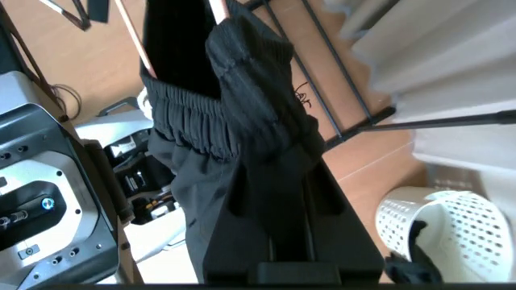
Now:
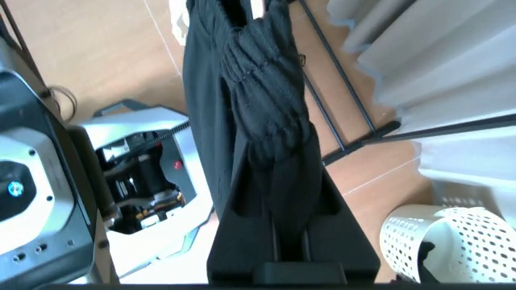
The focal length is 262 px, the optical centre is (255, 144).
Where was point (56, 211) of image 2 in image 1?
[84, 221]
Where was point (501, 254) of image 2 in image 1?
[487, 231]
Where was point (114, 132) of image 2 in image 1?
[120, 130]
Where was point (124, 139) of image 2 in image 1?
[130, 136]
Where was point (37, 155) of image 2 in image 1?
[63, 175]
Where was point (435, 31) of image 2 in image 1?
[428, 23]
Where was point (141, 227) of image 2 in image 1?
[152, 217]
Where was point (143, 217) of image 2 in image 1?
[153, 207]
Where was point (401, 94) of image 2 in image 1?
[396, 82]
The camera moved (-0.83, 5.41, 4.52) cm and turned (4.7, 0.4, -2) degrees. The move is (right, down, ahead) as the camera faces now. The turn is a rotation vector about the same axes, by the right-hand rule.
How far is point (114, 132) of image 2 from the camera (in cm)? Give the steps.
Match in image 1: (120, 130)
Lens distortion: small
With the camera's turn undone = (120, 130) rotated by (-4.7, -0.4, 2) degrees = (118, 147)
Parallax in y = 147 - 132 = 15 px
Pixels from centre = 147 - 144 = 3 px
Depth = (focal length * move down - pixels from centre * move ahead) / parallax = (262 * 5.41 - 3 * 4.52) / 15 = (1417.42 - 13.56) / 15 = 1403.86 / 15 = 93.6 cm
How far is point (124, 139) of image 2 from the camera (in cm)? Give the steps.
Match in image 1: (130, 136)
Lens distortion: small
With the camera's turn undone = (130, 136) rotated by (-4.7, -0.4, 2) degrees = (128, 153)
Parallax in y = 153 - 139 = 14 px
Pixels from centre = 153 - 144 = 9 px
Depth = (focal length * move down - pixels from centre * move ahead) / parallax = (262 * 5.41 - 9 * 4.52) / 14 = (1417.42 - 40.68) / 14 = 1376.74 / 14 = 98.3 cm
